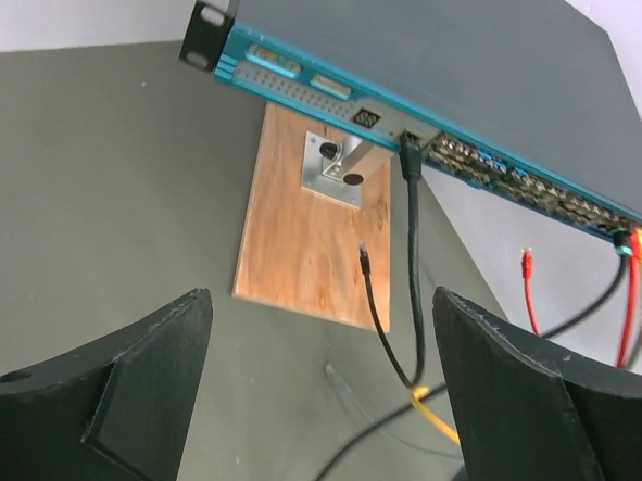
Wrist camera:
Between the spot at pixel (34, 374) and the spot at pixel (234, 81), which is at greater depth?
[A] the spot at pixel (34, 374)
[B] the spot at pixel (234, 81)
-> B
the camera and the spot at pixel (492, 22) less than 0.18 metres apart?
[A] No
[B] Yes
-> A
Camera-wise, the spot at pixel (16, 344) or the spot at pixel (363, 471), which is closer?
[A] the spot at pixel (363, 471)
[B] the spot at pixel (16, 344)
-> B
Is the spot at pixel (540, 207) set back farther from the camera than the spot at pixel (532, 403)?
[A] Yes
[B] No
-> A
